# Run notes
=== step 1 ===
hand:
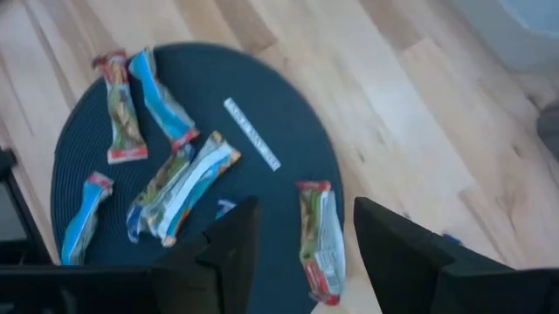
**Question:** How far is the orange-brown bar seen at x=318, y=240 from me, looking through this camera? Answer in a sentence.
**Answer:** The camera depth at the orange-brown bar seen at x=318, y=240 is 27.7 cm.

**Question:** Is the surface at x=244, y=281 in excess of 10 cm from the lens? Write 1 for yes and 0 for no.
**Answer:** 0

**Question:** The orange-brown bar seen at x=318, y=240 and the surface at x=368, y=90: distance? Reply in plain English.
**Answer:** Straight-line distance, the orange-brown bar seen at x=318, y=240 to the surface at x=368, y=90: 16.0 cm.

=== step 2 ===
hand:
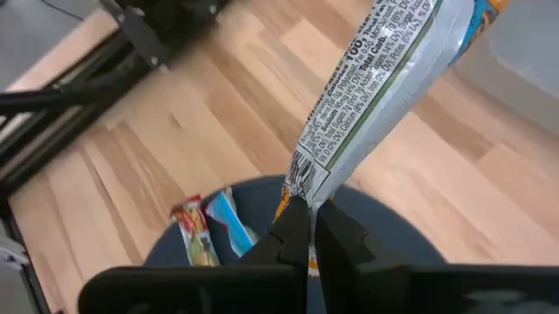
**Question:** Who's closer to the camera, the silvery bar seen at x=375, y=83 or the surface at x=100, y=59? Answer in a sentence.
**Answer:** Depth-wise, of the silvery bar seen at x=375, y=83 and the surface at x=100, y=59, the nearer is the silvery bar seen at x=375, y=83.

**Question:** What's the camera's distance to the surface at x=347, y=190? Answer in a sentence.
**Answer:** The surface at x=347, y=190 appears at a camera distance of 30.7 cm.

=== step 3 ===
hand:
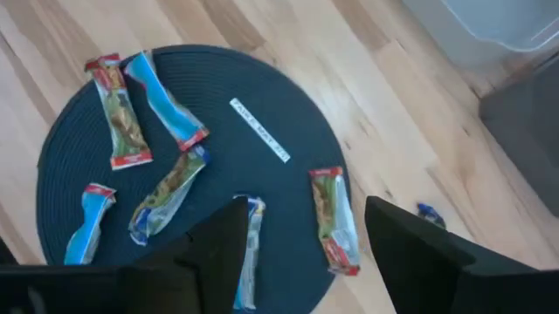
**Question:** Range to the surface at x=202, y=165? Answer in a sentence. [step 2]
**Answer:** From where the picture was taken, the surface at x=202, y=165 is about 35.7 cm away.

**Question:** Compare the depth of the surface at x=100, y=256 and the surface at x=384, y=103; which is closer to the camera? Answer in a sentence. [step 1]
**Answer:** The surface at x=100, y=256 and the surface at x=384, y=103 differ in depth, and the closer of them is the surface at x=384, y=103.

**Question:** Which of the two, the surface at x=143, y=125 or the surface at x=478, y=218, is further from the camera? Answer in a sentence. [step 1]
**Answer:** Of the surface at x=143, y=125 and the surface at x=478, y=218, the more remote from the camera is the surface at x=143, y=125.

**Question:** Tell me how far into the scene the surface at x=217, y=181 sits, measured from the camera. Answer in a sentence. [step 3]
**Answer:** The image puts the surface at x=217, y=181 at a depth of 33.9 cm.

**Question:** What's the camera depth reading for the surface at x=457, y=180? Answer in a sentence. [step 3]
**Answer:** Relative to the camera, the surface at x=457, y=180 sits at a depth of 33.6 cm.

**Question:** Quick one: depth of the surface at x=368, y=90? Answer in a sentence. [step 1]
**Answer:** The surface at x=368, y=90 has a depth from the camera of 29.2 cm.

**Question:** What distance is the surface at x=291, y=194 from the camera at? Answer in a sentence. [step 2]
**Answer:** The distance between the camera and the surface at x=291, y=194 comes out to 10.7 cm.

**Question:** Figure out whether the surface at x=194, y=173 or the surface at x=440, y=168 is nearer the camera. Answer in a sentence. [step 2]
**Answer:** Checking the surface at x=440, y=168 against the surface at x=194, y=173, the one with less depth is the surface at x=440, y=168.

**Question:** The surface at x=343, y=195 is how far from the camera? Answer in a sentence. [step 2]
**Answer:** The camera sees the surface at x=343, y=195 at a depth of 30.7 cm.

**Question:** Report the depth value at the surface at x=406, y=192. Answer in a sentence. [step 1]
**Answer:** The distance between the lens and the surface at x=406, y=192 is 28.4 cm.

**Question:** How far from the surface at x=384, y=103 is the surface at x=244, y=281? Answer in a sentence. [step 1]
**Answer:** The surface at x=384, y=103 lies at a distance from the surface at x=244, y=281 of about 25.6 cm.

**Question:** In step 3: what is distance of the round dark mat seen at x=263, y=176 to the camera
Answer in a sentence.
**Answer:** The camera depth at the round dark mat seen at x=263, y=176 is 33.8 cm.

